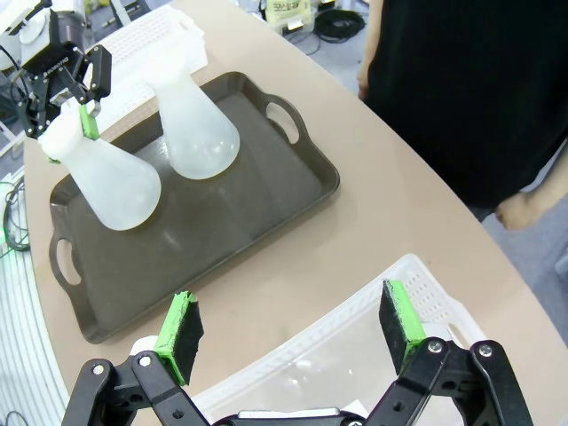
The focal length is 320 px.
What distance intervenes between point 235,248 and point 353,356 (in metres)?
0.188

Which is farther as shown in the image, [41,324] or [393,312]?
[41,324]

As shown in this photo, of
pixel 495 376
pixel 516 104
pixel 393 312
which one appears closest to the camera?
pixel 495 376

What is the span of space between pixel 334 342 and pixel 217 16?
2.316 ft

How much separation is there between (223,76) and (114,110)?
205mm

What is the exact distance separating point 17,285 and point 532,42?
103.0cm

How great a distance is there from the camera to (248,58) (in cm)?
54.6

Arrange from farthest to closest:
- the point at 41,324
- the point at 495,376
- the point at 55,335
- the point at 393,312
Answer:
1. the point at 41,324
2. the point at 55,335
3. the point at 393,312
4. the point at 495,376

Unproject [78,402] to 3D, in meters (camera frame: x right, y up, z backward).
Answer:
(-0.059, -0.052, -0.067)

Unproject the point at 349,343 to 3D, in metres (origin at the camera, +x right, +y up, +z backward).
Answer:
(0.070, -0.137, -0.330)

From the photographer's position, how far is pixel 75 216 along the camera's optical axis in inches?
17.38

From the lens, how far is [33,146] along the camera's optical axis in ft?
1.775

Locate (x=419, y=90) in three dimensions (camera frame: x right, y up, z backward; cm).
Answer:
(19.3, 18.4, -41.0)

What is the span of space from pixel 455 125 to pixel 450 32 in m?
0.134

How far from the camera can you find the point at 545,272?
1.125m

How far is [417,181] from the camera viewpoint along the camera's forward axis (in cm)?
40.3

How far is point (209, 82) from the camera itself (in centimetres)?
48.1

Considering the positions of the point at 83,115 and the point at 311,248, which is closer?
the point at 83,115

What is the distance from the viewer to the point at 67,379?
33.9cm

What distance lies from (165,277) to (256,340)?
140 millimetres

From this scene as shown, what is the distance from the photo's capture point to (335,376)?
12.47 inches

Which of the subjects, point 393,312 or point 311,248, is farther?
point 311,248

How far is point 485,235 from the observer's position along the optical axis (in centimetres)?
36.0
